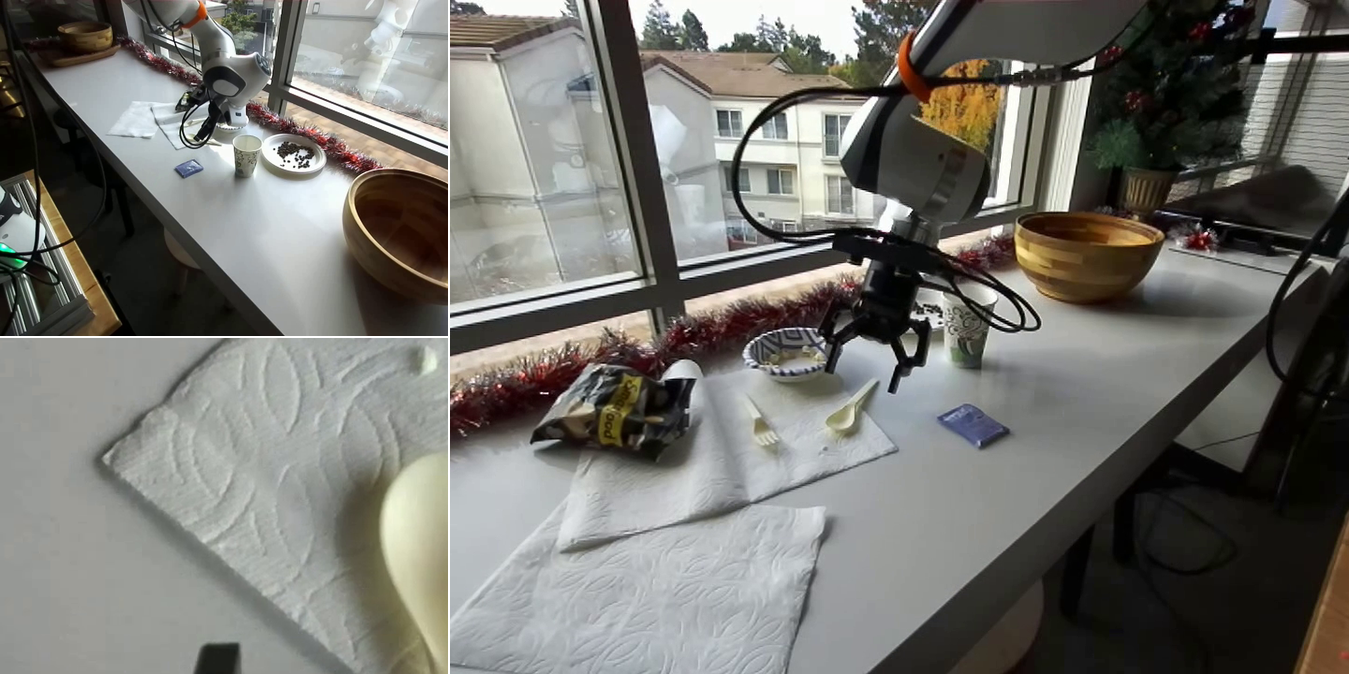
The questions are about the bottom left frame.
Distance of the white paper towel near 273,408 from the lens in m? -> Maybe 0.221 meters.
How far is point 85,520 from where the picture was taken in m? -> Roughly 0.210 meters.
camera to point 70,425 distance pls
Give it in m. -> Its depth is about 0.219 meters.
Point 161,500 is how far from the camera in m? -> Around 0.210 meters.
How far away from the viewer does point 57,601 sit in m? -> Approximately 0.203 meters.
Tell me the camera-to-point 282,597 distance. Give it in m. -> It's about 0.203 meters away.
